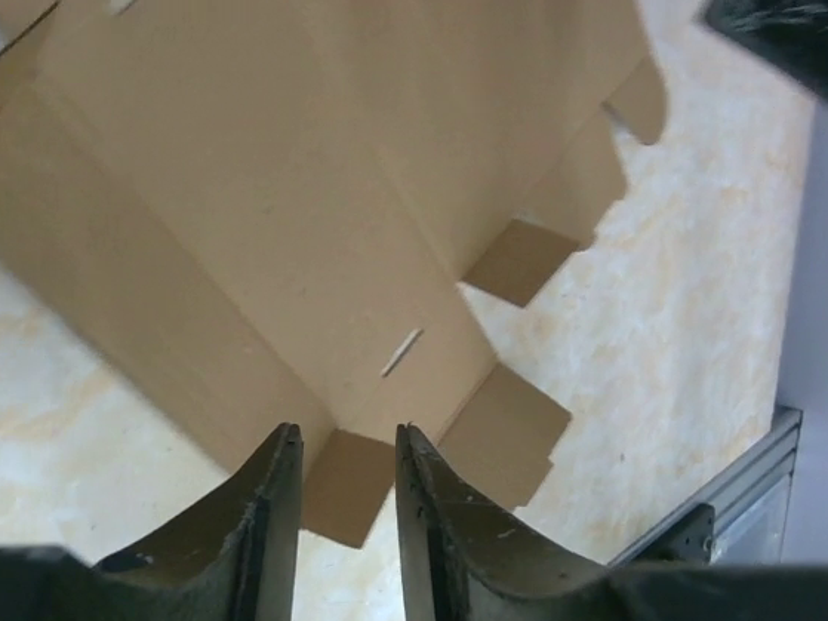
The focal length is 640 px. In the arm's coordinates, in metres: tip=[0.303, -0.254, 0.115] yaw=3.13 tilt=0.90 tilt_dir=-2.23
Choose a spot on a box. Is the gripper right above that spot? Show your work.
Box: at (242, 171)
Going straight down, the gripper lands at: (175, 364)
Gap right in the picture ~ 0.027 m
Gap up in the picture ~ 0.068 m
Picture right, in the arm's axes = (cos(yaw), sin(yaw)) = (cos(3.13), sin(3.13)) = (-1.000, 0.012)
Picture up, in the arm's axes = (-sin(yaw), cos(yaw)) = (-0.012, -1.000)
Move = gap right * picture right + gap up * picture up = 0.027 * (-1.000, 0.012) + 0.068 * (-0.012, -1.000) = (-0.028, -0.068) m
New position = tip + move = (0.303, -0.254) + (-0.028, -0.068) = (0.275, -0.322) m
Distance to move = sqrt((-0.028)**2 + (-0.068)**2) = 0.074 m
Lined up (within 0.02 m)? 0.074 >= 0.02, so no
